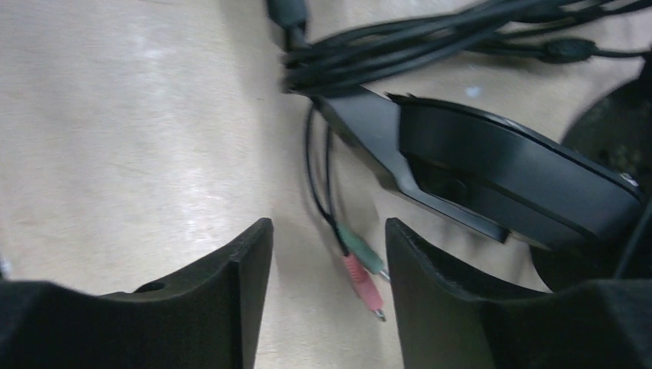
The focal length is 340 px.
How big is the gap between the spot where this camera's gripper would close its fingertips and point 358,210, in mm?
20

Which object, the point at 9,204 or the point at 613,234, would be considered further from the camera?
the point at 9,204

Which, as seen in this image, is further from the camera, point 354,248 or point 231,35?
point 354,248

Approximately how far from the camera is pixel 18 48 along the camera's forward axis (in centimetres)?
13.9

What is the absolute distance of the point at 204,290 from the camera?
7.2cm

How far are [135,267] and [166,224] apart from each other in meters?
0.026

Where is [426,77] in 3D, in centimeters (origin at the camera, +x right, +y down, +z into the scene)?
(4.3, -5.2, 15.3)

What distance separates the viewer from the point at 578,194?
8.8cm

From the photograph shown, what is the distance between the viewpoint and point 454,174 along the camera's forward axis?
9.7cm

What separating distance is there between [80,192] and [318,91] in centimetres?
12.5

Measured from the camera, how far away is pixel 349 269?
6.57 inches

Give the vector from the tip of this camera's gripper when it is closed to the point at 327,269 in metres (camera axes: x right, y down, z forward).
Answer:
(-0.001, 0.024, 0.017)

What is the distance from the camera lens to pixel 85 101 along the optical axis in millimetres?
145

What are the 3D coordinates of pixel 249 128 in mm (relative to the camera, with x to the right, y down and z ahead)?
(-38, -28, 152)

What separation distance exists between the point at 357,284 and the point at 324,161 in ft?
0.210

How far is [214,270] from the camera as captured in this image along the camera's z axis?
0.285ft

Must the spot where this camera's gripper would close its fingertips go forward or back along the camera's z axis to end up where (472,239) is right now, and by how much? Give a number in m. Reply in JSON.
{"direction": "forward", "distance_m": 0.020}

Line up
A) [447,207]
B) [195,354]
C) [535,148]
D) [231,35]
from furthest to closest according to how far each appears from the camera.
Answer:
[231,35], [447,207], [535,148], [195,354]

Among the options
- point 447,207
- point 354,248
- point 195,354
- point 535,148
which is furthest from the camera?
point 354,248

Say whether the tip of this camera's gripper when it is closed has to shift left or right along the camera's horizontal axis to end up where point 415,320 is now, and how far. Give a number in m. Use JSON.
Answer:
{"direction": "right", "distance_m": 0.026}

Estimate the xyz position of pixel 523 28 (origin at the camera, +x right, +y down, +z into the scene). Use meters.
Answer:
(0.083, -0.070, 0.143)

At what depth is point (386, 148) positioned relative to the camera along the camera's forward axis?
107 millimetres

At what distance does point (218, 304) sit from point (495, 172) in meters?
0.079

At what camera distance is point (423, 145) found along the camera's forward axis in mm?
100

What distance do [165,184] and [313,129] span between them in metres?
0.073

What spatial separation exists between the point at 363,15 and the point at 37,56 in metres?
0.141

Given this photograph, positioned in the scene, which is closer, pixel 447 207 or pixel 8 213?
pixel 447 207
